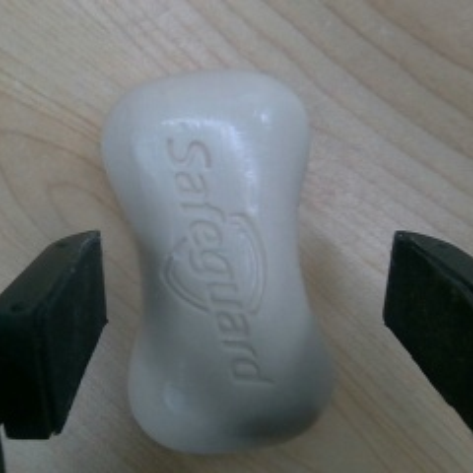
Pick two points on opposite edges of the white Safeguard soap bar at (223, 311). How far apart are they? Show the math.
Real size ≈ 8.7 cm
Endpoints: (198, 74), (239, 448)
Size in pixels = √((239 - 198)² + (448 - 74)²) = 376 px
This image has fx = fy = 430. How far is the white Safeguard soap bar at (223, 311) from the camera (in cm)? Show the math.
Distance from the camera = focal length × real size / size in pixels = 430 × 8.7 / 376 = 9.9 cm
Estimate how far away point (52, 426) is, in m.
0.07
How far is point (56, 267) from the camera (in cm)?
7.8
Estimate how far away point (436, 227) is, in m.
0.12
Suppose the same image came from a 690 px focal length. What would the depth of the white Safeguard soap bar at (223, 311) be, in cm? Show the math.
Distance from the camera = focal length × real size / size in pixels = 690 × 8.7 / 376 = 16.0 cm
